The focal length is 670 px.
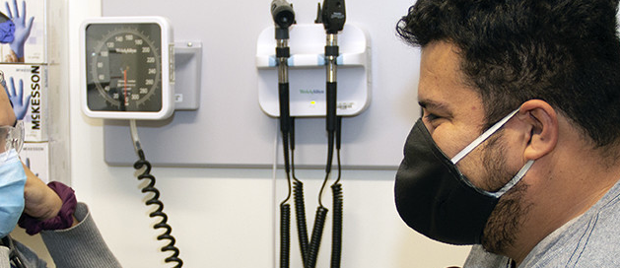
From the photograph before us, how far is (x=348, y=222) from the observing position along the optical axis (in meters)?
1.49

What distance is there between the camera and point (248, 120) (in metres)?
1.45

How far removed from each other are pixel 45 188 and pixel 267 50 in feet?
1.70

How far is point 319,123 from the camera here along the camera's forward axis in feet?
4.71

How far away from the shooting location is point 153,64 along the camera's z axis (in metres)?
1.33

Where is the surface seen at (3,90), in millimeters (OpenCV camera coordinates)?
(-526, -75, 1128)

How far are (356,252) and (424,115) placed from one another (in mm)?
531

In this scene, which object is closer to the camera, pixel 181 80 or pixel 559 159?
pixel 559 159

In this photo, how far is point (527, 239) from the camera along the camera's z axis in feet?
3.23

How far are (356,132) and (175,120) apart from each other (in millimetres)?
391

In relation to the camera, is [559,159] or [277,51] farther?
[277,51]

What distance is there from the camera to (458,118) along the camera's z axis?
0.97 metres

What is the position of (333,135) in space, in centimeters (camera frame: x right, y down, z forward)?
(5, 0, 138)

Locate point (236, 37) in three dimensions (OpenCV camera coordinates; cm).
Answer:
(-16, -21, 143)

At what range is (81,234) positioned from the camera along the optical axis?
1.33 meters

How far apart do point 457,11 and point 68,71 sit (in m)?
0.91

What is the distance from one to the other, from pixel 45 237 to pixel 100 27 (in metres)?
0.44

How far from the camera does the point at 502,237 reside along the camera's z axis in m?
1.00

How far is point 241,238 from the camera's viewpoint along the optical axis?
1.51 m

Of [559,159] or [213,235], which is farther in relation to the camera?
[213,235]

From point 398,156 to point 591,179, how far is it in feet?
1.77
